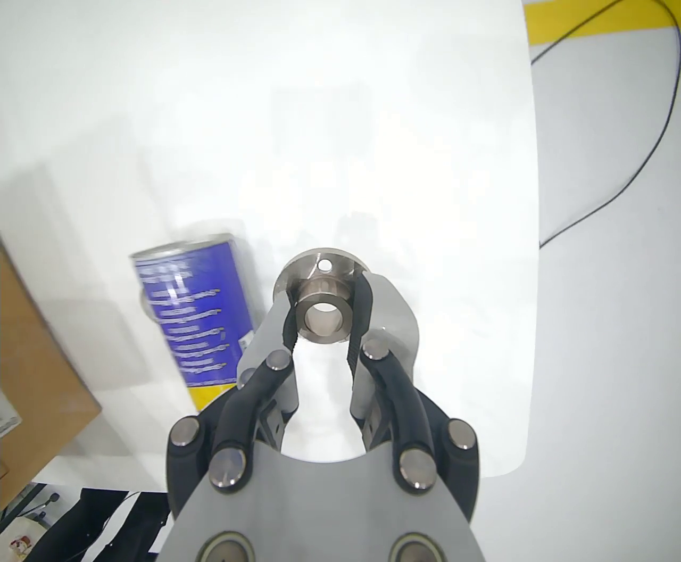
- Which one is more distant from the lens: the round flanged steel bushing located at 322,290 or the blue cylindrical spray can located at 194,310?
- The blue cylindrical spray can
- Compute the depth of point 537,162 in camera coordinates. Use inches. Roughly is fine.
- 7 inches
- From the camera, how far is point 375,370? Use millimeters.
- 77 millimeters
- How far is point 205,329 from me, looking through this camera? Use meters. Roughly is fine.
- 0.17 meters
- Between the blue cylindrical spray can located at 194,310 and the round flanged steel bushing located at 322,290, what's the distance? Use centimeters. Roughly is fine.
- 9 centimeters
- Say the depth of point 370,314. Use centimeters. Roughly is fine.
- 9 centimeters
